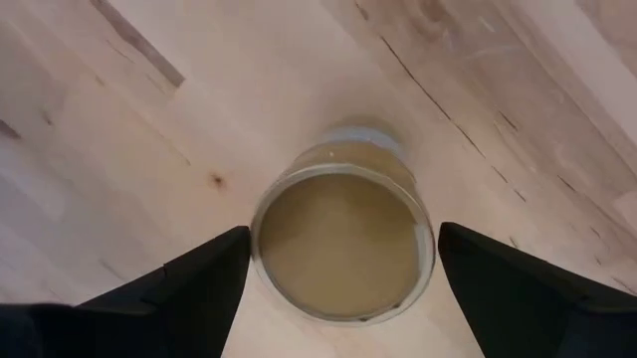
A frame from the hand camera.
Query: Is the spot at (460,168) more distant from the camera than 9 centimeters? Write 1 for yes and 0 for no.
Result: 1
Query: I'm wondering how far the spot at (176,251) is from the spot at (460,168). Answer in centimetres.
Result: Roughly 21.7 centimeters
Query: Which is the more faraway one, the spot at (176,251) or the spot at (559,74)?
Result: The spot at (176,251)
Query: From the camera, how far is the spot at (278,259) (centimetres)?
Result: Roughly 11.0 centimeters
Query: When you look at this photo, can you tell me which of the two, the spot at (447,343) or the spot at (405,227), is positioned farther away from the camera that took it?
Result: The spot at (447,343)
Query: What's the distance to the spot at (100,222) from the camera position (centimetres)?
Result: Roughly 25.8 centimeters
